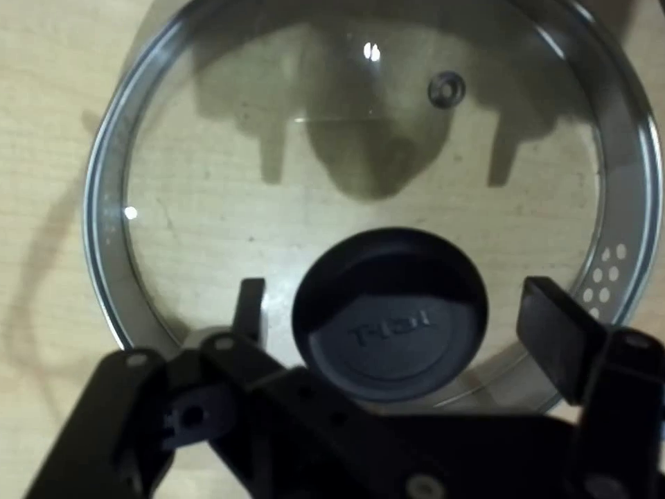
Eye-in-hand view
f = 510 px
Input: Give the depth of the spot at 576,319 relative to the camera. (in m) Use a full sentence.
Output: Measured from the camera, the spot at 576,319 is 0.135 m away.
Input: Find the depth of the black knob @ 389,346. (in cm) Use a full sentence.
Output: Along the camera's viewing axis, the black knob @ 389,346 is 13.5 cm out.
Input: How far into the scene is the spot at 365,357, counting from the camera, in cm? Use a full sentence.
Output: The depth of the spot at 365,357 is 13.6 cm.
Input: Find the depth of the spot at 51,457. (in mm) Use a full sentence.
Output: The camera sees the spot at 51,457 at a depth of 81 mm.
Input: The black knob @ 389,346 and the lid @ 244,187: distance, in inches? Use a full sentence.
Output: The Euclidean distance from the black knob @ 389,346 to the lid @ 244,187 measures 3.9 in.
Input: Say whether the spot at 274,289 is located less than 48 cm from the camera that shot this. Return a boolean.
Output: true
